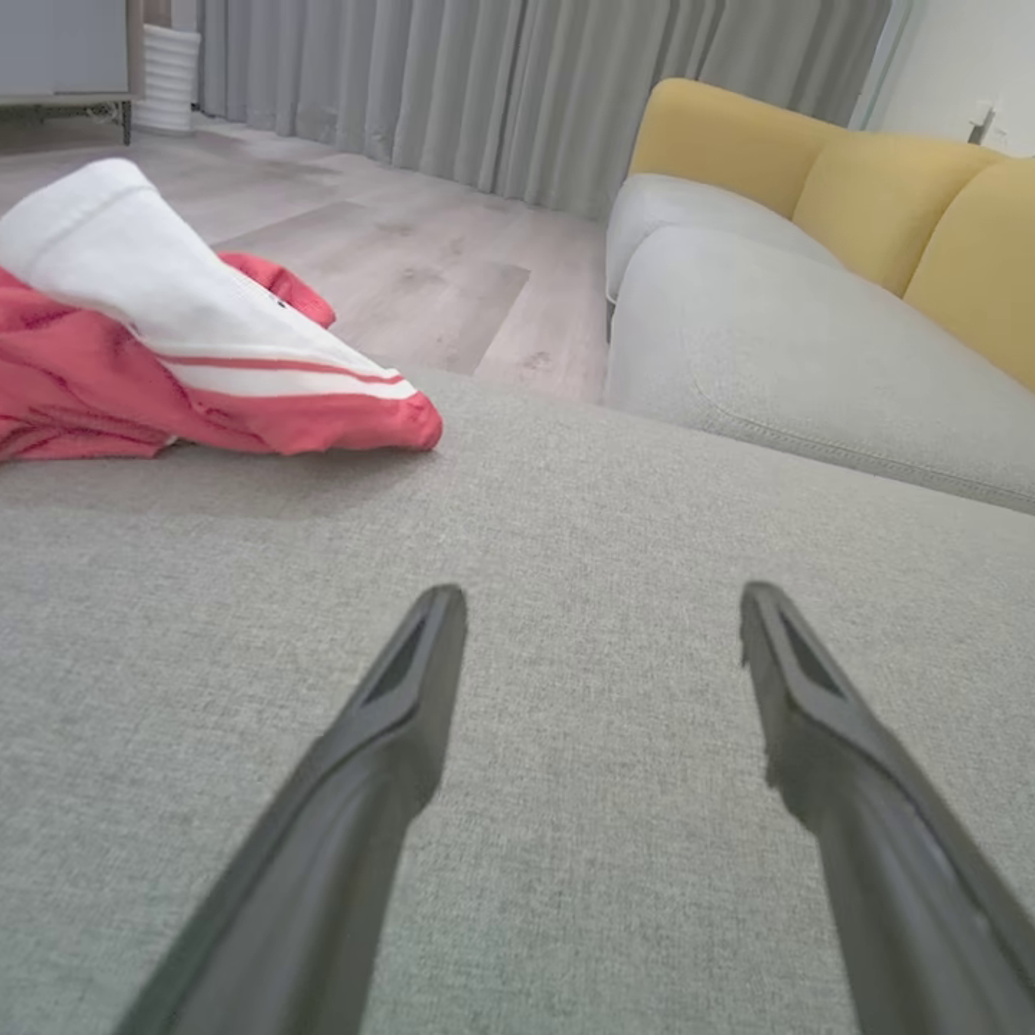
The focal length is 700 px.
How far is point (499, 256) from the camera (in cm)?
233.6
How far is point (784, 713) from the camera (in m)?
0.083
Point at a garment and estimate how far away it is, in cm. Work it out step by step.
Position in the image: (59, 335)
Edge pixels: (47, 188), (61, 457)
Size in the image = √((61 − 47)² + (457 − 188)²) = 269 px
Actual size ≈ 9.4 cm
Depth = focal length × actual size / size in the image = 700 × 9.4 / 269 = 24.5 cm
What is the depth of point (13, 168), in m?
1.819
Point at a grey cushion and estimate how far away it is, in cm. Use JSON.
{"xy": [775, 354], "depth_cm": 73.0}
